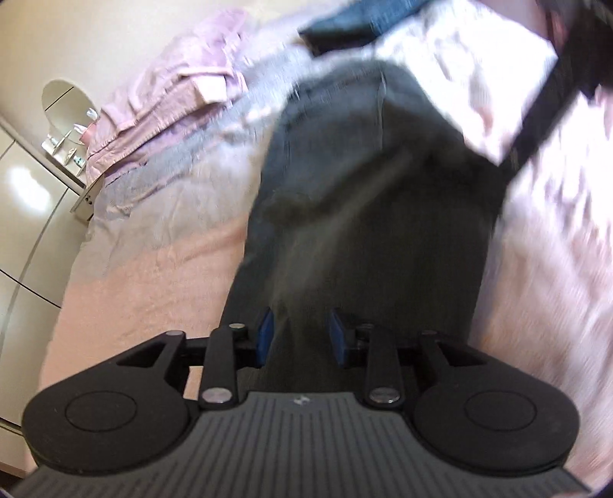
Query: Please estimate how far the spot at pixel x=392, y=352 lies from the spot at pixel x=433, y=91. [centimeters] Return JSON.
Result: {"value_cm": 34.7}
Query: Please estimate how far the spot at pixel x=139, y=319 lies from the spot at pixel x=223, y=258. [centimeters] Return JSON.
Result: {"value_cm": 19.8}
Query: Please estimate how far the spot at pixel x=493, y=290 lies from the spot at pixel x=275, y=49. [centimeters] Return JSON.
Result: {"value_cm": 78.2}
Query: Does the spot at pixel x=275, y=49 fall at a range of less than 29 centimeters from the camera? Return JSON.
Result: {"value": false}
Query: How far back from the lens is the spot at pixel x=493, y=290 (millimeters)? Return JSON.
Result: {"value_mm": 160}
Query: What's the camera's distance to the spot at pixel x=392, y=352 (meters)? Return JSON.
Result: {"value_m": 0.081}
